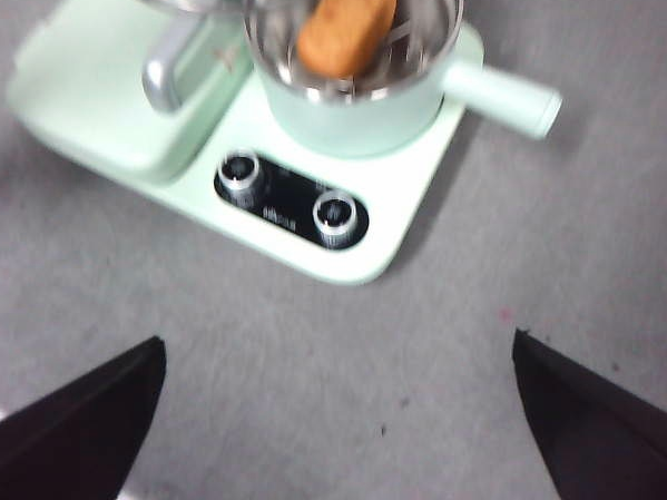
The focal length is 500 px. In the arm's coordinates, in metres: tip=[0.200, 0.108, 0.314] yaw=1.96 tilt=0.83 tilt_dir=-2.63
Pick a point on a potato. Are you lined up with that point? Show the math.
Potato: at (346, 22)
Going straight down, the gripper lands at: (384, 434)
Error right in the image ≈ -0.012 m
Error up in the image ≈ 0.258 m
Image right, in the arm's axes = (cos(yaw), sin(yaw)) = (cos(1.96), sin(1.96)) = (-0.379, 0.925)
Image up, in the arm's axes = (-sin(yaw), cos(yaw)) = (-0.925, -0.379)
Move = error right × image right + error up × image up = -0.012 × (-0.379, 0.925) + 0.258 × (-0.925, -0.379) = (-0.234, -0.109) m
Target = tip + move = (0.200, 0.108) + (-0.234, -0.109) = (-0.034, -0.001) m
Distance to move = √((-0.234)² + (-0.109)²) = 0.258 m
Lined up (within 0.02 m)? 0.258 ≥ 0.02, so no
